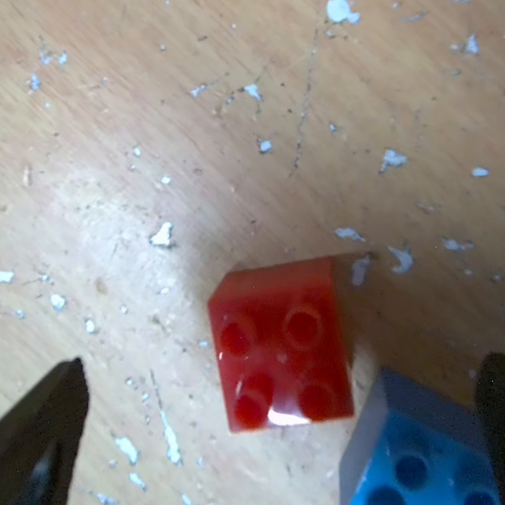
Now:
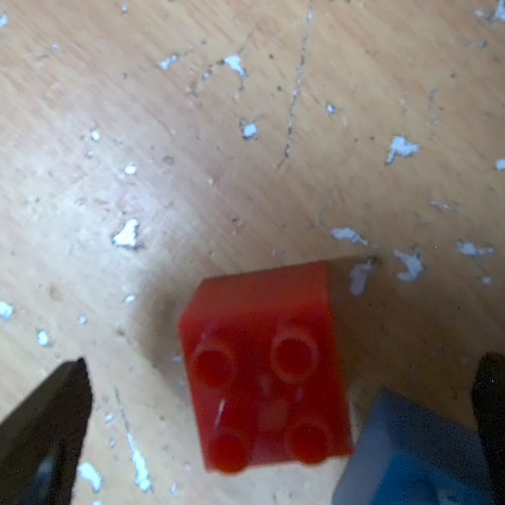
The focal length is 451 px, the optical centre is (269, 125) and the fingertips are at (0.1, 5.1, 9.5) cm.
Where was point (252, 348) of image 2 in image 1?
[268, 324]
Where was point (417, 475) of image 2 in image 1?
[410, 431]
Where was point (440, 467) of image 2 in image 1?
[430, 425]
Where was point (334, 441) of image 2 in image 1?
[338, 401]
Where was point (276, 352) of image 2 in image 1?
[288, 325]
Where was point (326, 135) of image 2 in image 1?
[329, 149]
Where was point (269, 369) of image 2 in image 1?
[283, 341]
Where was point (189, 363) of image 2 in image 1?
[216, 337]
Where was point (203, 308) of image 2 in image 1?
[227, 295]
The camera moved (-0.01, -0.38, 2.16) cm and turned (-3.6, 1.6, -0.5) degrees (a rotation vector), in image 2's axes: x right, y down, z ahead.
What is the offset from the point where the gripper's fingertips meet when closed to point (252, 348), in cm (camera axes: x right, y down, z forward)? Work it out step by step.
Match in image 1: (268, 324)
Lens distortion: small
Corrected for the turn = (268, 324) rotated by (3.6, -1.6, 0.5) degrees = (254, 291)
Disparity in y = 291 - 348 = -57 px
Pixels from centre = 291 - 125 = 166 px
Depth = (focal length * move down - pixels from centre * move ahead) / disparity = (451 * (-0.38) - 166 * 2.16) / (-57) = (-171.38 - 358.56) / (-57) = -529.94 / (-57) = 9.3 cm
Right of the camera: about -0.4 cm
Down from the camera: about 4.3 cm
Offset = (right, down, depth) - fingertips = (-0.4, 4.3, 9.3) - (0.1, 5.1, 9.5) = (-0.5, -0.8, -0.2) cm
Would the fingertips close on that exact spot? yes
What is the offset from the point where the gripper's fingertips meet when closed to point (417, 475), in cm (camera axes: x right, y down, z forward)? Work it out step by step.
Match in image 1: (410, 431)
Lens distortion: small
Corrected for the turn = (410, 431) rotated by (3.6, -1.6, 0.5) degrees = (389, 390)
Disparity in y = 390 - 475 = -85 px
Pixels from centre = 390 - 125 = 265 px
Depth = (focal length * move down - pixels from centre * move ahead) / disparity = (451 * (-0.38) - 265 * 2.16) / (-85) = (-171.38 - 572.4) / (-85) = -743.78 / (-85) = 8.8 cm
Right of the camera: about 2.9 cm
Down from the camera: about 6.3 cm
Offset = (right, down, depth) - fingertips = (2.9, 6.3, 8.8) - (0.1, 5.1, 9.5) = (2.8, 1.2, -0.7) cm
Would the fingertips close on that exact spot? maybe
